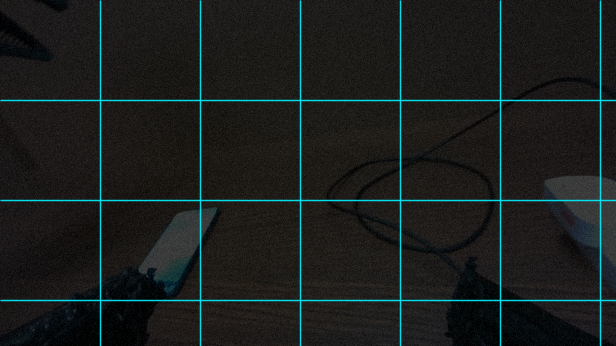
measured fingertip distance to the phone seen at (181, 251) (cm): 35.5
